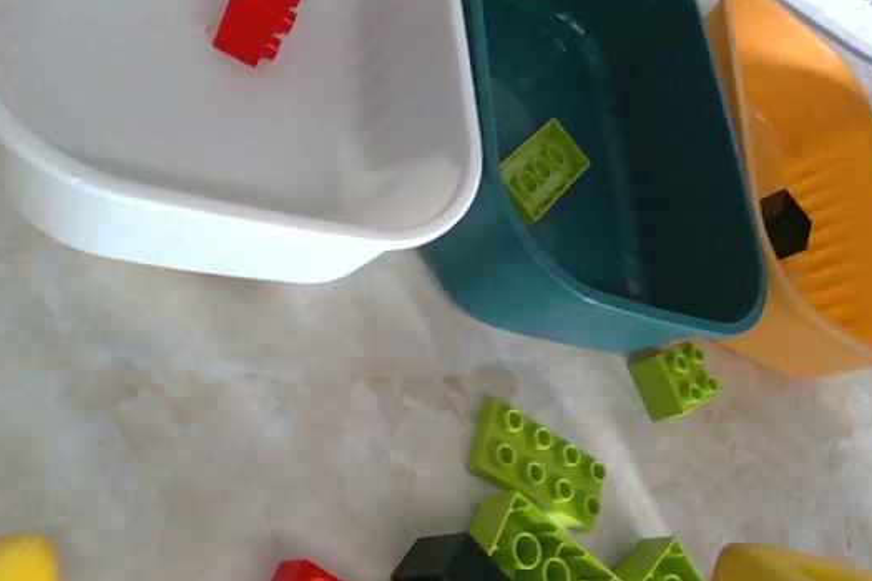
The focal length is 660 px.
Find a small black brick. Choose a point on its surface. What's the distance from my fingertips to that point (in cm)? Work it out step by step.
Where the fingertips would meet: pixel (385, 574), depth ≈ 9.4 cm
Small black brick: pixel (784, 223), depth ≈ 41.4 cm
Forward = object depth - fingertip depth = 41.4 - 9.4 = 32.0 cm
Right of the fingertips ≈ 25.9 cm
Down from the fingertips ≈ -10.6 cm
Straight-line distance = √(forward² + right² + down²) = √(32.0² + 25.9² + (-10.6)²) = 42.5 cm
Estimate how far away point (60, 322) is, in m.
0.21
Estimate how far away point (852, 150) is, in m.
0.45
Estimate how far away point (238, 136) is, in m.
0.26
